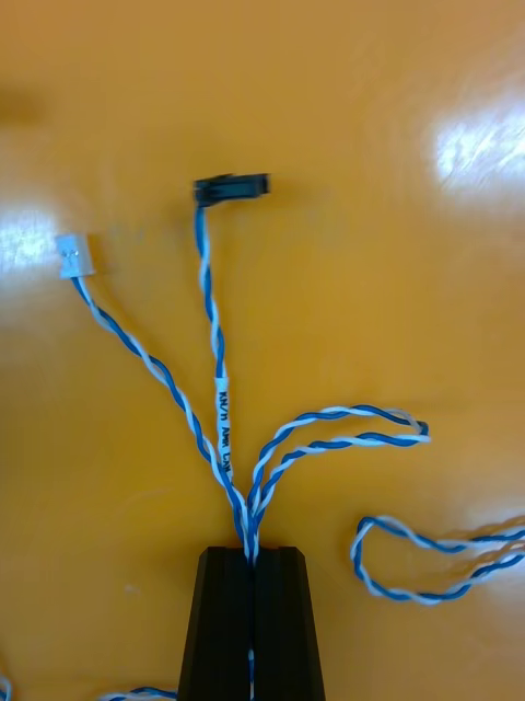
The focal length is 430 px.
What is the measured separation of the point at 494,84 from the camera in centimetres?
7.9

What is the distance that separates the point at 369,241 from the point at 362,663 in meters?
0.103

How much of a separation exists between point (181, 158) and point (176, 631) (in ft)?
0.360

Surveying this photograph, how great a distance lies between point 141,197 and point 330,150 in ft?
0.124

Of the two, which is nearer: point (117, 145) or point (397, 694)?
point (117, 145)

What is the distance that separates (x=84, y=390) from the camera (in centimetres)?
9.3

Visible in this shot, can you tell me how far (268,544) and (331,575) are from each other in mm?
17

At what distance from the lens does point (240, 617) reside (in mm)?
83

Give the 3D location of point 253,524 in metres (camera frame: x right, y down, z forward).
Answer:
(0.000, 0.039, 0.098)

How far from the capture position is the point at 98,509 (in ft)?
0.327

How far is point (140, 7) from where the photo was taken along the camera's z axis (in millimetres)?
77

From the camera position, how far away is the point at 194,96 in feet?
0.263

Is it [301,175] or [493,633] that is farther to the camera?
[493,633]

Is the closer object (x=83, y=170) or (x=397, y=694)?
(x=83, y=170)

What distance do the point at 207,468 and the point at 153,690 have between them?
0.065 m

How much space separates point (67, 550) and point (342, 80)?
0.117 meters

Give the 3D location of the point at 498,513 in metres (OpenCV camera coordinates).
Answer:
(0.056, 0.037, 0.098)

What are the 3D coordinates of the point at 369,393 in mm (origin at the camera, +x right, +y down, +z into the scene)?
(25, 9, 92)

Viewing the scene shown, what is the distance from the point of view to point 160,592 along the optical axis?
4.10 inches

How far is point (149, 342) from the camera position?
91 millimetres

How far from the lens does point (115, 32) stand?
0.257 feet
